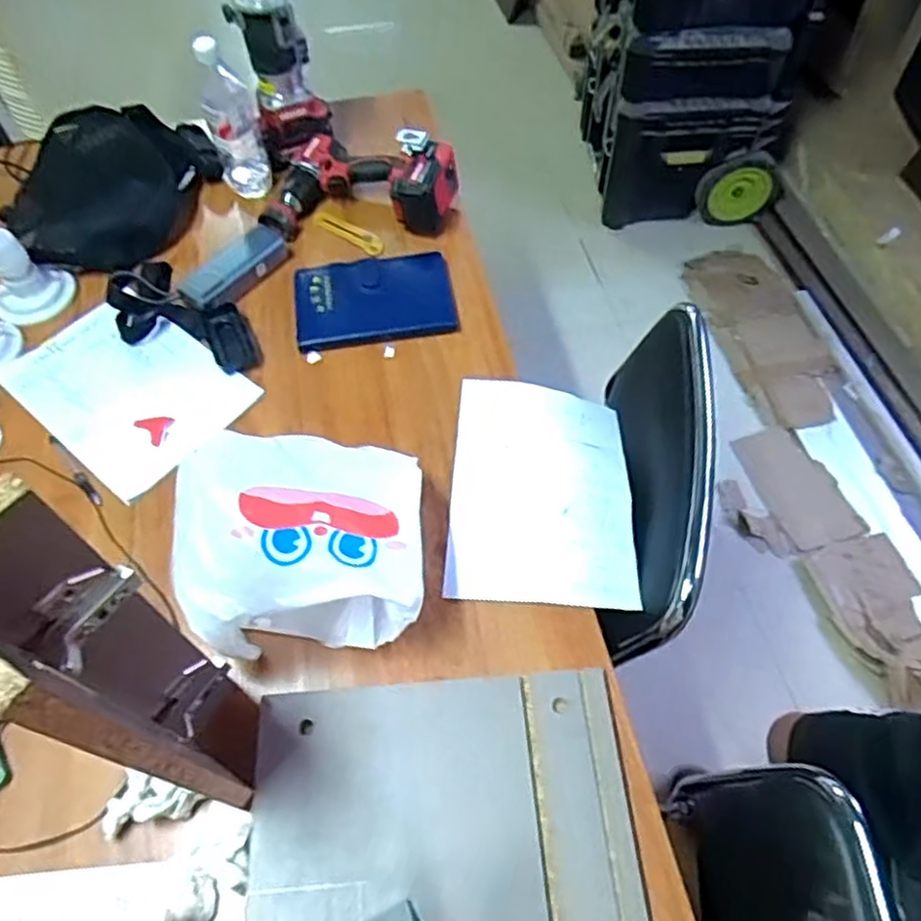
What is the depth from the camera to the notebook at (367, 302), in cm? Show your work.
Edge pixels: (295, 312), (453, 289)
Actual span across the line of sight: about 21.7 cm
Apparent span = sqrt((453 - 295)^2 + (312 - 289)^2) = 160 px
Focal length: about 690 px
Depth = focal length * actual span / apparent span = 690 * 21.7 / 160 = 93.6 cm
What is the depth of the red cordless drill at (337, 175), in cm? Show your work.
Edge pixels: (269, 201), (458, 192)
Actual span across the line of sight: about 28.0 cm
Apparent span = sqrt((458 - 269)^2 + (201 - 192)^2) = 189 px
Depth = focal length * actual span / apparent span = 690 * 28.0 / 189 = 102.2 cm
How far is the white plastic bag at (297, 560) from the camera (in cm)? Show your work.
Edge pixels: (171, 546), (422, 546)
Actual span across the line of sight: about 25.2 cm
Apparent span = 422 - 171 = 251 px
Depth = focal length * actual span / apparent span = 690 * 25.2 / 251 = 69.3 cm
